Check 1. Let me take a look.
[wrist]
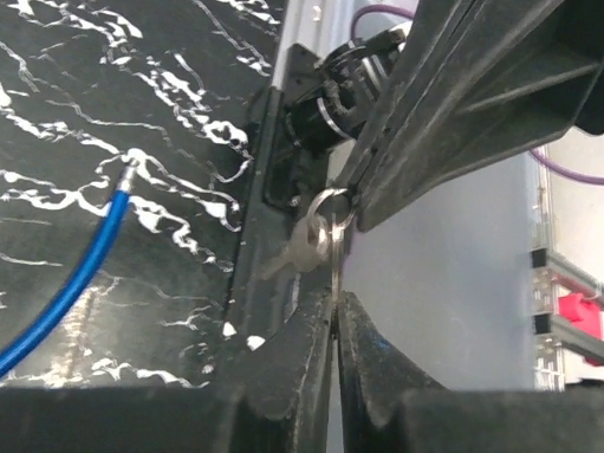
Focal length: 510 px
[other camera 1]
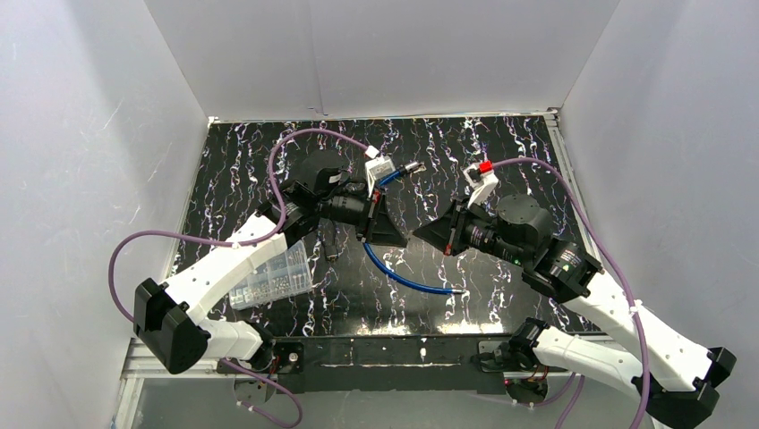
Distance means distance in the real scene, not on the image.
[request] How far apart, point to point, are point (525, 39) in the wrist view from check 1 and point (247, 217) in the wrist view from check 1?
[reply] about 36.4 cm
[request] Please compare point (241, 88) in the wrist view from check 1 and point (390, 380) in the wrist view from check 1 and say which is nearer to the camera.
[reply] point (390, 380) in the wrist view from check 1
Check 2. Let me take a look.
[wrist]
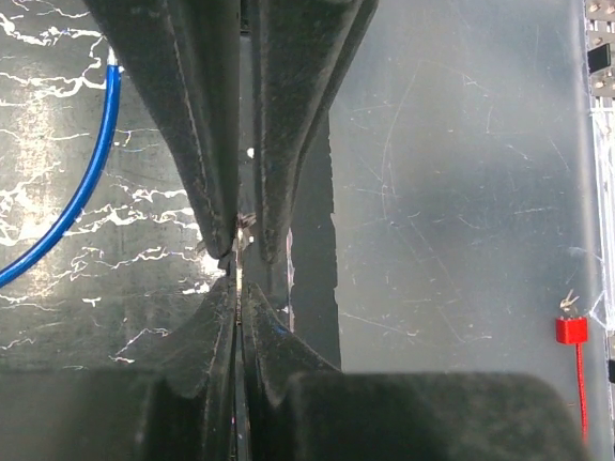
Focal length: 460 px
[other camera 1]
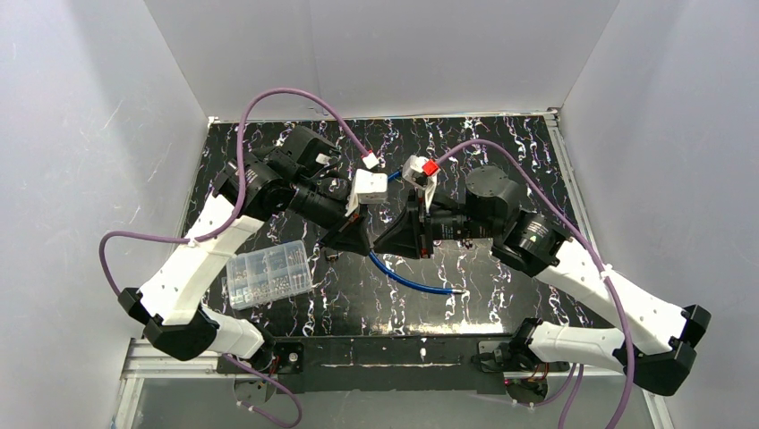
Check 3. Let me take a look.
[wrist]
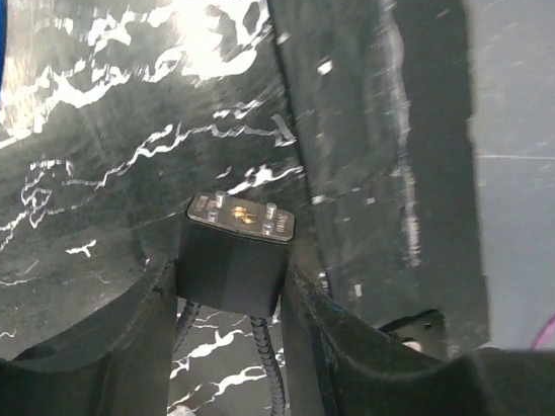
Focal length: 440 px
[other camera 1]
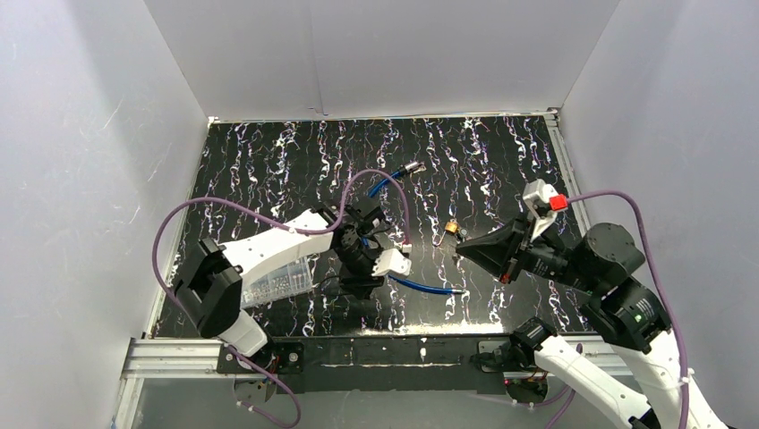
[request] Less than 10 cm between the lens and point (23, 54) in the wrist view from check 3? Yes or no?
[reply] no
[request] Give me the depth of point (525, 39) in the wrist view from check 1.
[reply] about 12.8 cm
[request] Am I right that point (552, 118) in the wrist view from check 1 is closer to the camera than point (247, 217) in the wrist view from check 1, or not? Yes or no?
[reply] yes
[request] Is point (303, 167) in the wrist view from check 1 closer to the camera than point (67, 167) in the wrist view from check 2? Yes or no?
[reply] no
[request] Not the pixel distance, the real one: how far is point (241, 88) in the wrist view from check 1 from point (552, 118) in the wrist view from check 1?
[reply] about 39.8 cm
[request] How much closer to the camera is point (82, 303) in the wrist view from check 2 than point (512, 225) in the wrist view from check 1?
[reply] 37.0 cm
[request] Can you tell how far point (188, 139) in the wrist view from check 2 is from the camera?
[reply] about 9.4 cm
